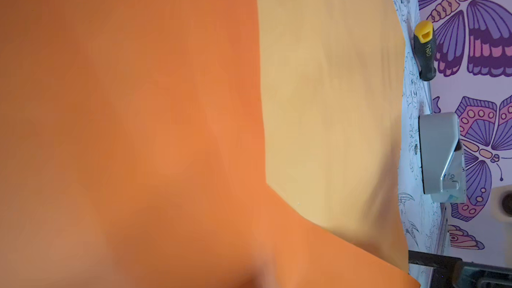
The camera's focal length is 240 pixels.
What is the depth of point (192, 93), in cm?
6.6
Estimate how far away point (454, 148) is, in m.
0.37
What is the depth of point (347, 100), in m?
0.16
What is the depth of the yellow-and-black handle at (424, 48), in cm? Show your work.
True size ≈ 9.2 cm
Endpoints: (424, 20), (424, 80)
Size in pixels = 80 - 20 = 60 px
Depth = focal length * true size / size in pixels = 240 * 9.2 / 60 = 36.8 cm
